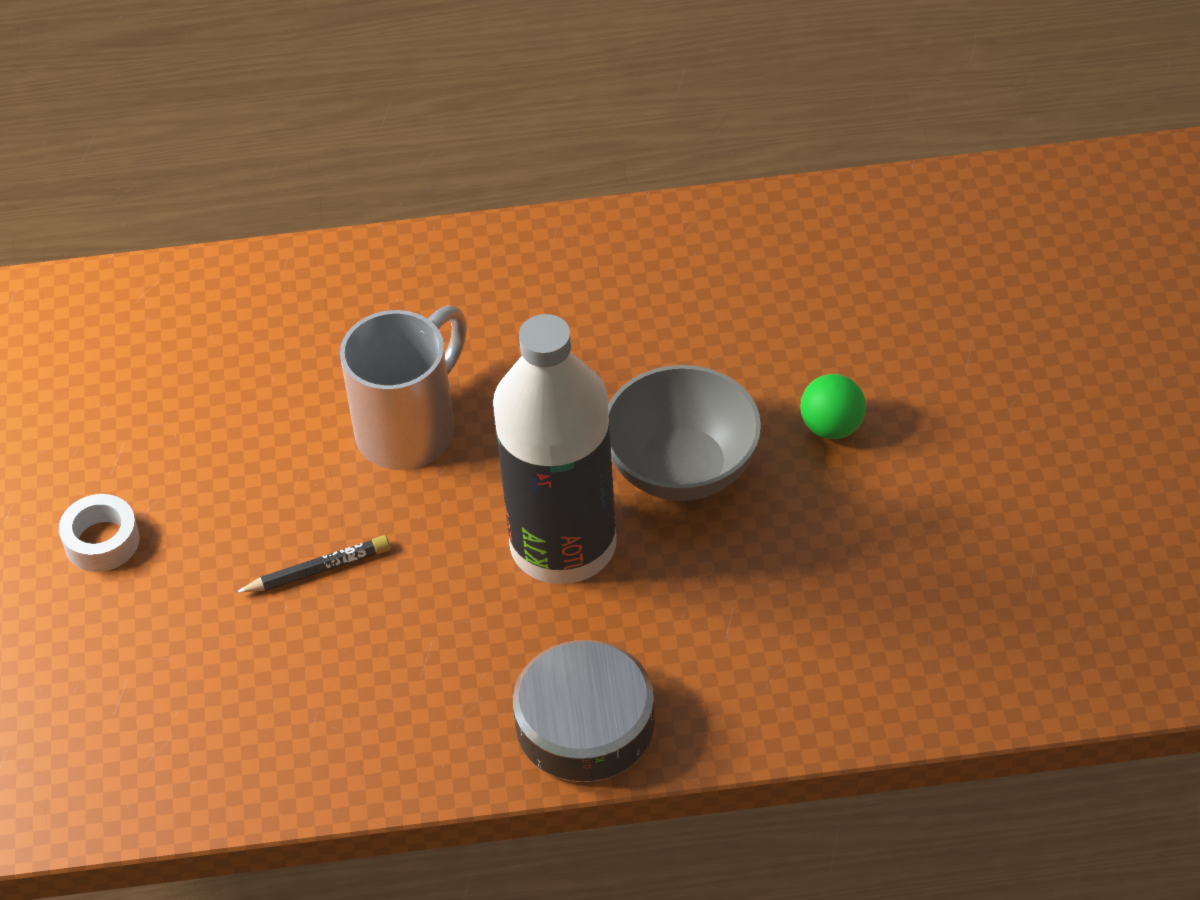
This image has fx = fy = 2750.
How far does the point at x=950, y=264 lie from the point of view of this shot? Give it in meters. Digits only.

1.90

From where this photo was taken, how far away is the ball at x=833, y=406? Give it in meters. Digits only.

1.78

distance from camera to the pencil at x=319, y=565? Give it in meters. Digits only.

1.75

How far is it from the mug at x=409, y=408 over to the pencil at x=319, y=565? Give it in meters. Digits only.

0.12

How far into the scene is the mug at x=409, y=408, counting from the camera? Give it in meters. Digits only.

1.76

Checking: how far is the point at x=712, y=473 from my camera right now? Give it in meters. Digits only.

1.79

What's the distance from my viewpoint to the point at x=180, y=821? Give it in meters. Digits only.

1.65

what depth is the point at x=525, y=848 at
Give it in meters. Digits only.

2.39

